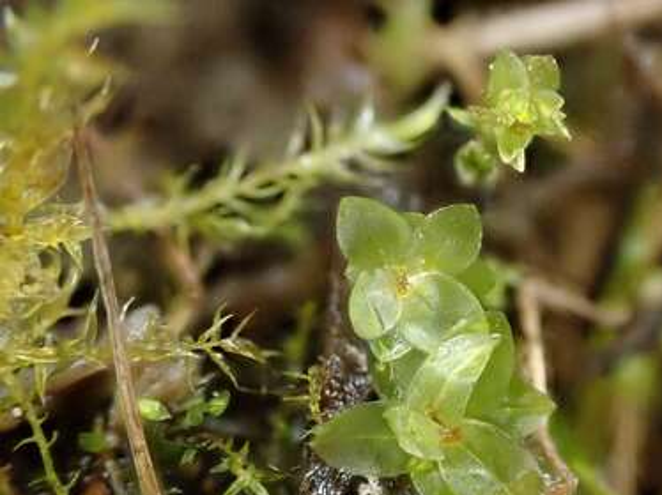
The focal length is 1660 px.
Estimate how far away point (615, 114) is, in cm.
9.2
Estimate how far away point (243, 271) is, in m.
0.08
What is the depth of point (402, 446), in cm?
5.7
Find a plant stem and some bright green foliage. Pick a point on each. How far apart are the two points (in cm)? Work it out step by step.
Plant stem: at (43, 448), depth ≈ 5.8 cm
Bright green foliage: at (280, 179), depth ≈ 7.4 cm
Gap in the image plane ≈ 1.3 cm
Depth gap = 7.4 − 5.8 = 1.6 cm
Distance = √(gap in the image plane² + depth gap²) = √(1.3² + 1.6²) = 2.1 cm
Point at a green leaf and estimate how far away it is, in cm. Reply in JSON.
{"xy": [494, 368], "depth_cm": 5.9}
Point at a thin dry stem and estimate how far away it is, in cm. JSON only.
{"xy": [538, 373], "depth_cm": 6.9}
